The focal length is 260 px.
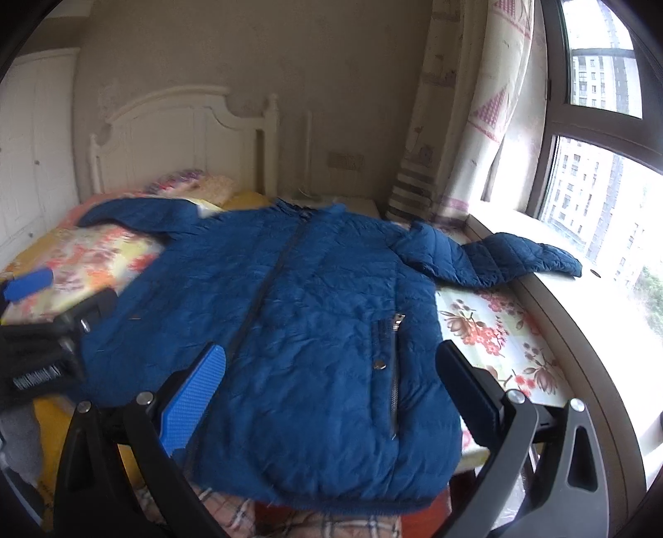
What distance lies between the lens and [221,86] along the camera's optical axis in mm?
1032

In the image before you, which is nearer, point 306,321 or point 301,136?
point 306,321

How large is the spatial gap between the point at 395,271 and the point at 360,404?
25.9 cm

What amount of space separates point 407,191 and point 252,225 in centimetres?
74.2

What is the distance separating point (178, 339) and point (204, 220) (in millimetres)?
413

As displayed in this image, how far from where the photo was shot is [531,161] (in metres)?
0.732

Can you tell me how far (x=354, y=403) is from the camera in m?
0.231

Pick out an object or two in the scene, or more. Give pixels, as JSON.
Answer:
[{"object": "window sill", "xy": [580, 331]}]

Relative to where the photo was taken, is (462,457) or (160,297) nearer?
(462,457)

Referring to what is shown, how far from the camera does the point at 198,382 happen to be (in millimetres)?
84

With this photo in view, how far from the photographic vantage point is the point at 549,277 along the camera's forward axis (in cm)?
37.9

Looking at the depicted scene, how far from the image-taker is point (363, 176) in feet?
4.364

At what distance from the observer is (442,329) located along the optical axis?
1.174 ft

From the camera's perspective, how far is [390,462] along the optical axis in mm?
184

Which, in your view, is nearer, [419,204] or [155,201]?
[155,201]

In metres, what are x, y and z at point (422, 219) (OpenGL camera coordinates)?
(0.399, 0.239, -1.059)

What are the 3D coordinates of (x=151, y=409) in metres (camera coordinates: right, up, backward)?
(-0.059, -0.044, -0.059)

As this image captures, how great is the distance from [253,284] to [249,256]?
104mm
